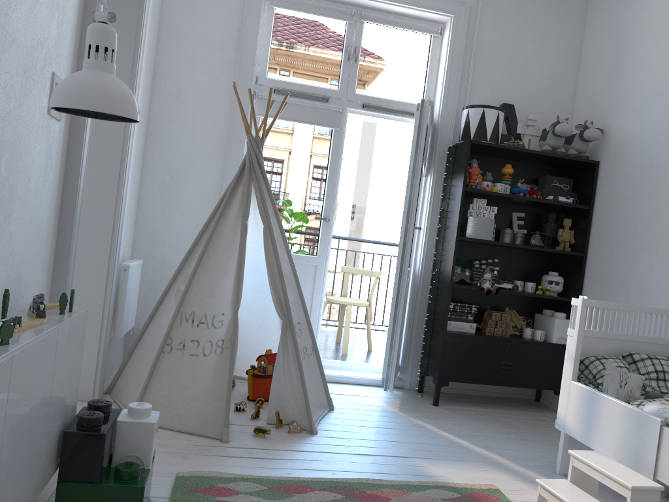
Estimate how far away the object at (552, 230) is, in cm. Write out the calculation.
Opposite edges: (554, 212), (547, 248)
Actual size ≈ 24.7 cm
Apparent size = √((554 - 547)² + (248 - 212)²) = 37 px
Focal length ≈ 580 px
Distance = focal length × actual size / apparent size = 580 × 24.7 / 37 = 387.2 cm
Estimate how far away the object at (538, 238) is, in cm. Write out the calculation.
Opposite edges: (514, 239), (571, 239)
Actual size ≈ 37.7 cm
Apparent size = 571 - 514 = 57 px
Distance = focal length × actual size / apparent size = 580 × 37.7 / 57 = 383.6 cm
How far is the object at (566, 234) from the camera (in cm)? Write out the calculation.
Opposite edges: (568, 218), (564, 250)
Actual size ≈ 21.9 cm
Apparent size = √((568 - 564)² + (250 - 218)²) = 32 px
Distance = focal length × actual size / apparent size = 580 × 21.9 / 32 = 396.9 cm
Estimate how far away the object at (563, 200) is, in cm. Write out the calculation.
Opposite edges: (546, 197), (578, 201)
Actual size ≈ 21.2 cm
Apparent size = √((578 - 546)² + (201 - 197)²) = 32 px
Distance = focal length × actual size / apparent size = 580 × 21.2 / 32 = 384.2 cm
